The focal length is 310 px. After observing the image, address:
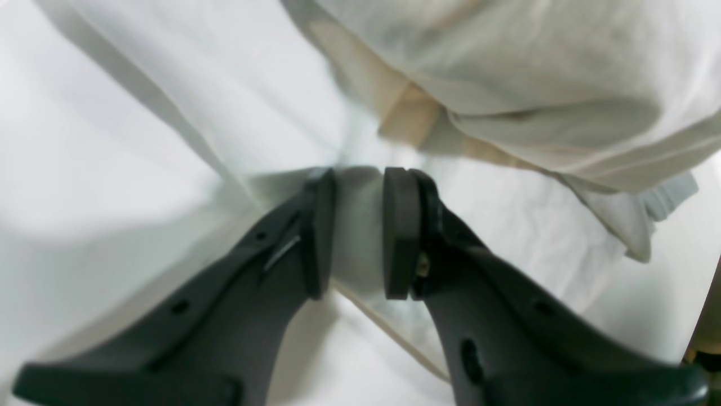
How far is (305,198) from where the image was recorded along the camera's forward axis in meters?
0.092

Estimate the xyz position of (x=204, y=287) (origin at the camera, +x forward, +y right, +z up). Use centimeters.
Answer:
(6.3, -3.3, -1.7)

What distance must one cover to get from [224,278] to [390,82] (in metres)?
0.097

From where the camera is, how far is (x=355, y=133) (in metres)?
0.122

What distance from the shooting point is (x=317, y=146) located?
4.72 inches

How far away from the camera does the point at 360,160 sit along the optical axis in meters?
0.121

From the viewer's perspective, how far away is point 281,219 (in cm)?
8.6

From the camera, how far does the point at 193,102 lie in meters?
0.101

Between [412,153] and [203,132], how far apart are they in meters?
0.080

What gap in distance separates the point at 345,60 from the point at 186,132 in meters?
0.064

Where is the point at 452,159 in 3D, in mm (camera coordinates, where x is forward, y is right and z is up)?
(139, 39, 21)

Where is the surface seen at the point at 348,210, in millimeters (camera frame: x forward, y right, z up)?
(118, -7, -2)

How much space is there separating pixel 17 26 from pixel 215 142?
6.1 centimetres

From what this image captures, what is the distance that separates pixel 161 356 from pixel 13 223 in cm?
8.4

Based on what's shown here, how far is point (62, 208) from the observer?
0.302 ft

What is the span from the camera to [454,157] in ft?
0.458

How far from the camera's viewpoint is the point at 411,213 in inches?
3.44
